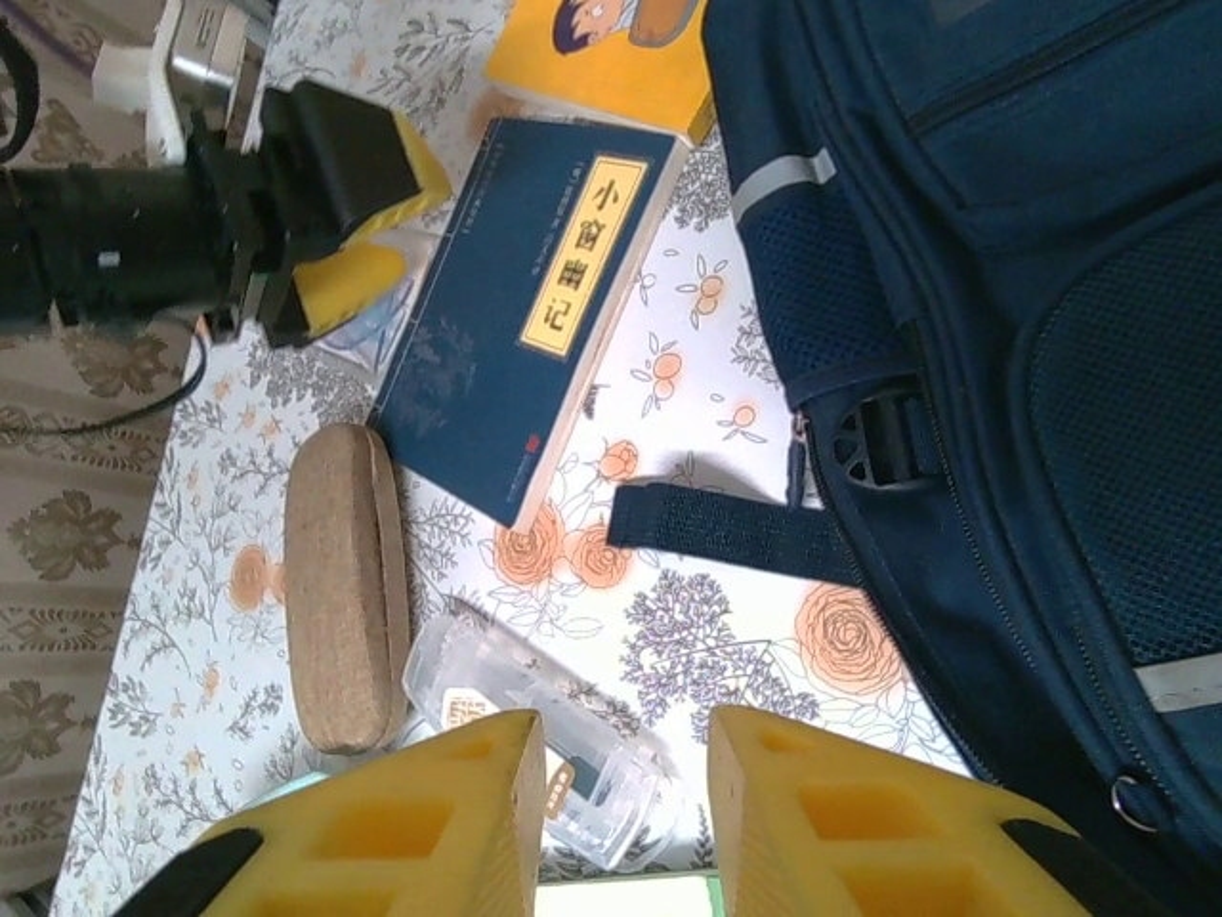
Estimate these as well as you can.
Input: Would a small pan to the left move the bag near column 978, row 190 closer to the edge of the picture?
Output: yes
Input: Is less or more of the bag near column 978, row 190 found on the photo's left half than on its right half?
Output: less
